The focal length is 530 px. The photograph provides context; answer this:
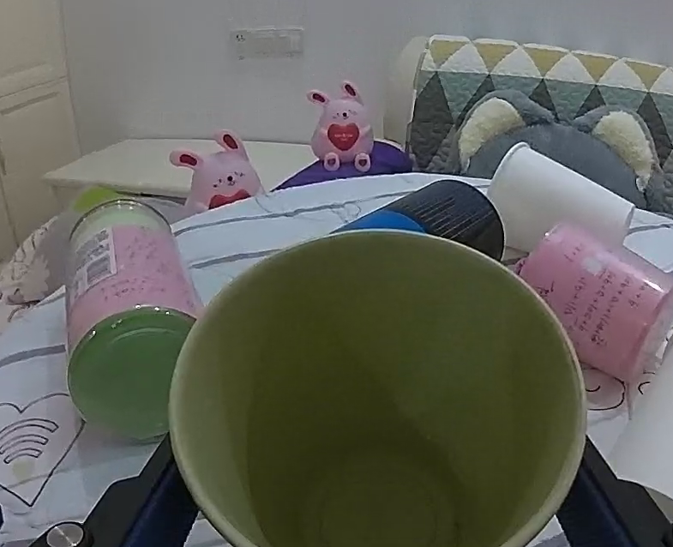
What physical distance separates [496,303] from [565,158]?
81.6cm

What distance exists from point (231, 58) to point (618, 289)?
1.430 metres

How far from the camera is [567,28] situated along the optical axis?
99.9cm

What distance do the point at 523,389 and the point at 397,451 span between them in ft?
0.190

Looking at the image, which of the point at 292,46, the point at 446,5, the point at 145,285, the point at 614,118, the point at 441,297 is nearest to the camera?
the point at 441,297

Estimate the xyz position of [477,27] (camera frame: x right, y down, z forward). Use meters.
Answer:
(0.313, -0.568, 1.092)

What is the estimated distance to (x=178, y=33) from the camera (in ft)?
4.771

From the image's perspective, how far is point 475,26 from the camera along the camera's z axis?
109.2 cm

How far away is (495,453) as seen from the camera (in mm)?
123

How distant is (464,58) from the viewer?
102.1 cm

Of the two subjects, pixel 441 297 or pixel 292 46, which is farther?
pixel 292 46

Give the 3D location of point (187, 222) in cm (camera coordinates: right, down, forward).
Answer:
(-11.9, -4.1, 40.8)

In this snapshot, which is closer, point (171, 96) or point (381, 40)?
point (381, 40)

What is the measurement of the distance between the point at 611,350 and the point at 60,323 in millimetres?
300

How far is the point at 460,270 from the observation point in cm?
11.7

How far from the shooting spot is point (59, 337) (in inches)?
10.88

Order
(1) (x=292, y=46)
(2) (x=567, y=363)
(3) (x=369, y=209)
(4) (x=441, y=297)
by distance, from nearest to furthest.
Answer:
1. (2) (x=567, y=363)
2. (4) (x=441, y=297)
3. (3) (x=369, y=209)
4. (1) (x=292, y=46)

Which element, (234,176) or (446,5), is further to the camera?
(446,5)

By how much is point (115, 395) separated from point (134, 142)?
168.2 centimetres

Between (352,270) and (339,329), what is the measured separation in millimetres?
17

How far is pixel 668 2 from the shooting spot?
0.857 m

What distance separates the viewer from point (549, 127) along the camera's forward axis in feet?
2.809

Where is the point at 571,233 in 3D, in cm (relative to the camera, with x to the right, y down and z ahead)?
(11.0, -2.0, 23.2)
